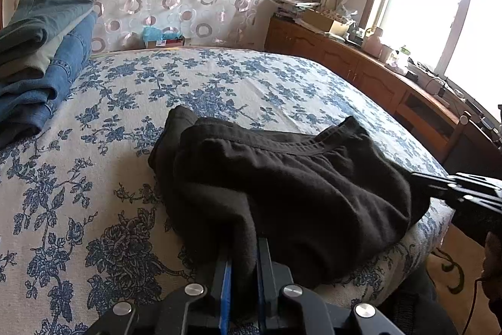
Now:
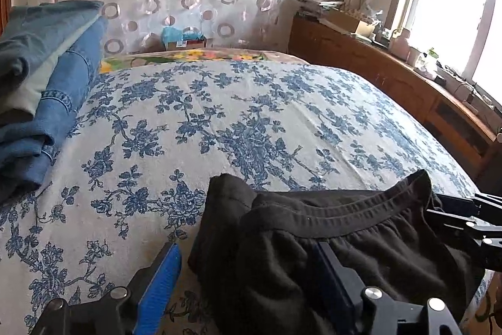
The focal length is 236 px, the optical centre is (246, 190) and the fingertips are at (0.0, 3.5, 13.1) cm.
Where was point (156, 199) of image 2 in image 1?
[130, 132]
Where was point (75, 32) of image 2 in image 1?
[76, 19]
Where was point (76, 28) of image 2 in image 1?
[77, 16]
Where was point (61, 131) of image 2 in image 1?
[62, 89]
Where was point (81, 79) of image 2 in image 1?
[78, 56]
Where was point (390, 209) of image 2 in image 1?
[322, 147]
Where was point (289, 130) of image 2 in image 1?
[239, 95]
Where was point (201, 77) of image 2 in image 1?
[173, 61]
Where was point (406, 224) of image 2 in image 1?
[340, 158]
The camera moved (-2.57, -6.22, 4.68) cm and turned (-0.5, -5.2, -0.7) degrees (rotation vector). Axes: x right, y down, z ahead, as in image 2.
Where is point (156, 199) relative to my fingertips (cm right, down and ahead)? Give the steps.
Match in image 1: (130, 132)
Lens distortion: too large to triangulate
Estimated depth ≈ 15.6 cm
Right of the camera ≈ -6.2 cm
Down from the camera ≈ 0.6 cm
From the fingertips = (right, down, depth) - fingertips = (-6.2, 0.6, 15.6) - (0.0, 3.5, 13.1) = (-6.2, -2.9, 2.5) cm
Between the fingers? no
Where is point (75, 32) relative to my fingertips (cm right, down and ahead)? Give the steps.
Match in image 1: (76, 19)
Lens distortion: too large to triangulate
Estimated depth ≈ 14.7 cm
Right of the camera ≈ -17.0 cm
Down from the camera ≈ -15.8 cm
From the fingertips = (right, down, depth) - fingertips = (-17.0, -15.8, 14.7) - (0.0, 3.5, 13.1) = (-17.0, -19.3, 1.6) cm
Between the fingers? no
